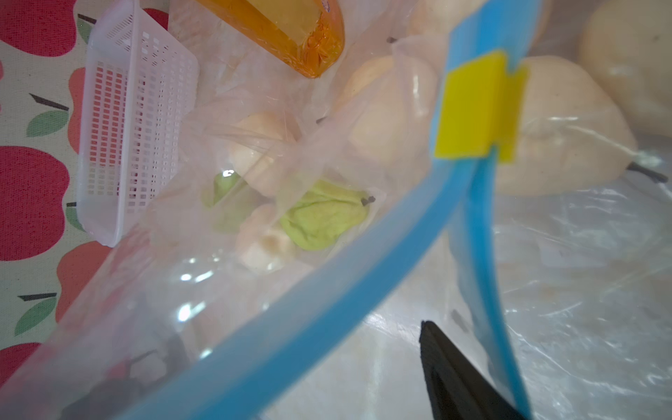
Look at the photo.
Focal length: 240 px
Relative to the jaws and in their own frame, the orange soap bottle at 297,28 is forty millimetres to the left, one hundred twenty-five millimetres up and one hundred ninety-nine millimetres forward.
